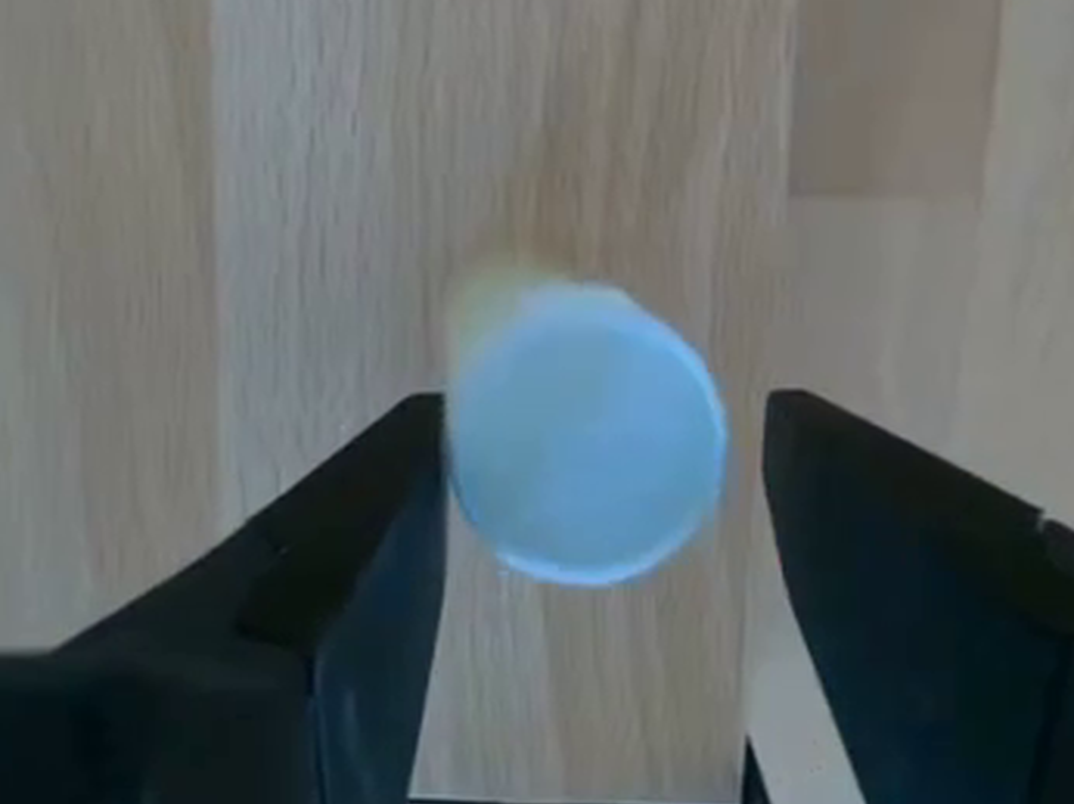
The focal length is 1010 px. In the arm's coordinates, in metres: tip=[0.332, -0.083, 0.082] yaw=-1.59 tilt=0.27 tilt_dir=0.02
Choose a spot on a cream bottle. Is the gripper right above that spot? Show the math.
Cream bottle: pixel (585, 433)
Where the gripper would land: (599, 449)
Offset right in the image ≈ -0.002 m
Offset up in the image ≈ 0.005 m
Image right, in the arm's axes = (cos(yaw), sin(yaw)) = (cos(-1.59), sin(-1.59)) = (-0.019, -1.000)
Image up, in the arm's axes = (-sin(yaw), cos(yaw)) = (1.000, -0.019)
Move = offset right × image right + offset up × image up = -0.002 × (-0.019, -1.000) + 0.005 × (1.000, -0.019) = (0.005, 0.002) m
Target = tip + move = (0.332, -0.083) + (0.005, 0.002) = (0.337, -0.081) m
Length of the move = √(0.005² + 0.002²) = 0.005 m
Lined up (within 0.02 m)? 0.005 < 0.02, so yes
